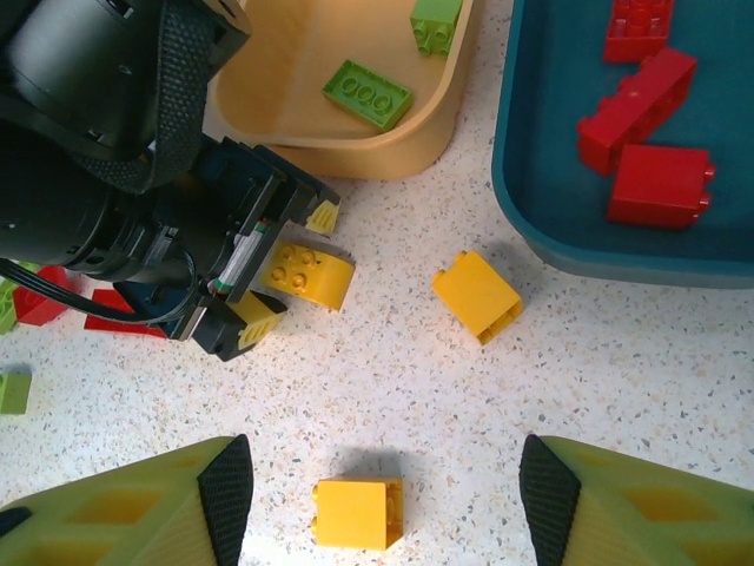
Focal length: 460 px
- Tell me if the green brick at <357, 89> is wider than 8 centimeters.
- nope
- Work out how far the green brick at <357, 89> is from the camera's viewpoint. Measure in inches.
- about 12.9 inches
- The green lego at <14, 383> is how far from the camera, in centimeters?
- about 36.3 centimeters
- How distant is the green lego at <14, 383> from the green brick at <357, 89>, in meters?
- about 0.352 meters
